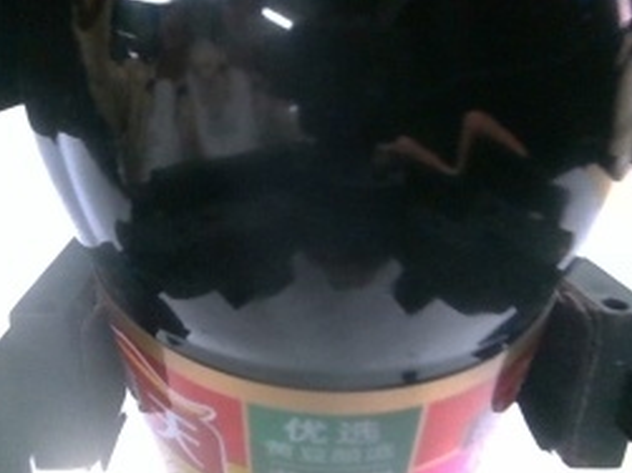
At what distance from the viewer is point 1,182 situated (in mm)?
321

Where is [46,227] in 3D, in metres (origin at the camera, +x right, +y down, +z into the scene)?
(-0.147, -0.005, 0.285)

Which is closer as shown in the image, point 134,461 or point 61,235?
point 134,461

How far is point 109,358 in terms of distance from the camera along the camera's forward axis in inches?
2.93

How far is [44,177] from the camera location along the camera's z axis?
0.33 m

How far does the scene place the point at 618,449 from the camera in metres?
0.08

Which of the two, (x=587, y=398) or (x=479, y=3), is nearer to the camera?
(x=479, y=3)

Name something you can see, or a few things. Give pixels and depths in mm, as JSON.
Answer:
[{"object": "label", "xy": [331, 456], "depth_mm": 58}, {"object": "bottle", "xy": [331, 169], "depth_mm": 38}]

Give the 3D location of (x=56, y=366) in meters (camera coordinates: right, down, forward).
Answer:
(-0.031, 0.016, 0.063)

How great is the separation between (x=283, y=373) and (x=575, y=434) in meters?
0.05

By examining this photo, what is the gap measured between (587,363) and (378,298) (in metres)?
0.04

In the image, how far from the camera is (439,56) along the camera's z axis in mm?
36

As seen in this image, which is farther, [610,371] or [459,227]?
[610,371]

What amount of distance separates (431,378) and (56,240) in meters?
0.27

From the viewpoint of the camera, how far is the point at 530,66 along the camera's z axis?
3.7 cm

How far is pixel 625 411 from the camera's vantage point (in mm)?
75

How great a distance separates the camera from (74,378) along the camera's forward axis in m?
0.07
